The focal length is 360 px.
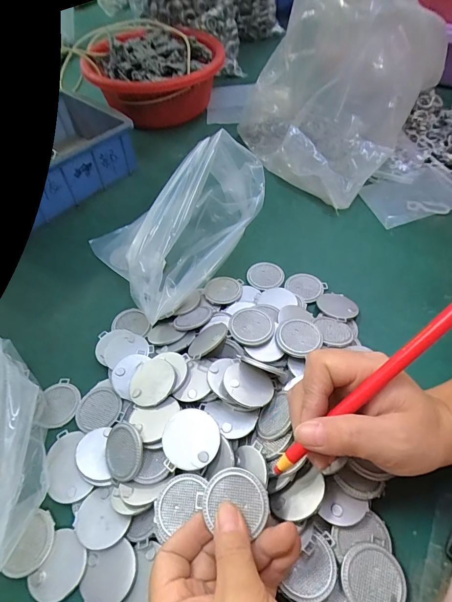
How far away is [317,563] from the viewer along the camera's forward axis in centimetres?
22.9

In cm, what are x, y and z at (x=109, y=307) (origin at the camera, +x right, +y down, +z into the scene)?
(-12.4, 0.7, 38.1)

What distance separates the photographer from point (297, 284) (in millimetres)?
389

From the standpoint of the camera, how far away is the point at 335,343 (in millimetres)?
319

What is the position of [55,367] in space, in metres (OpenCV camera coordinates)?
(-0.163, 0.064, 0.343)

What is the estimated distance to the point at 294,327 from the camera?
324 millimetres

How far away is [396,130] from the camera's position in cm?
50.8

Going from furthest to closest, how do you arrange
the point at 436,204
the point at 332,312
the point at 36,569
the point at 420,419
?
1. the point at 436,204
2. the point at 332,312
3. the point at 36,569
4. the point at 420,419

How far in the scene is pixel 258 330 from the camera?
320 millimetres

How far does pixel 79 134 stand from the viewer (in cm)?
58.5

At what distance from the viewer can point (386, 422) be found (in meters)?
0.200

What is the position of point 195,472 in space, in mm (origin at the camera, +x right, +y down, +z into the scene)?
(-21, 119, 248)

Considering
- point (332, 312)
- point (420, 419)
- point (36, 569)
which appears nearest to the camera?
point (420, 419)

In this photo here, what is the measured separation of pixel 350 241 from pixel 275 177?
15.3 cm

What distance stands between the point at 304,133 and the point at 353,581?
1.591 feet

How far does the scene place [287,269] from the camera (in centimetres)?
40.3

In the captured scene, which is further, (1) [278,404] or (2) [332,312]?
(2) [332,312]

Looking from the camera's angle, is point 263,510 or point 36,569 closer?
point 263,510

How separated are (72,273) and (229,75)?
0.534 m

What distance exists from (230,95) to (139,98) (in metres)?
0.170

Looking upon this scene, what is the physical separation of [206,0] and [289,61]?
11.68 inches

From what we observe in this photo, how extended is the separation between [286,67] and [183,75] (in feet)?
0.515

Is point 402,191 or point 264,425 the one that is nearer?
point 264,425
